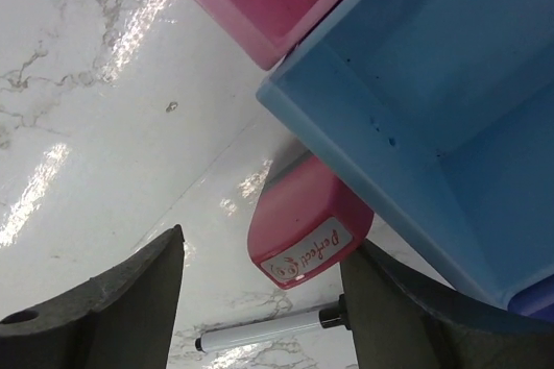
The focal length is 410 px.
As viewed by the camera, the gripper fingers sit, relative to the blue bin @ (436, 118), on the left.
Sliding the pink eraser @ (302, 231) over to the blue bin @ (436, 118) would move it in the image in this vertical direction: up.
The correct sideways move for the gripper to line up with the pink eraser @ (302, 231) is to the right.
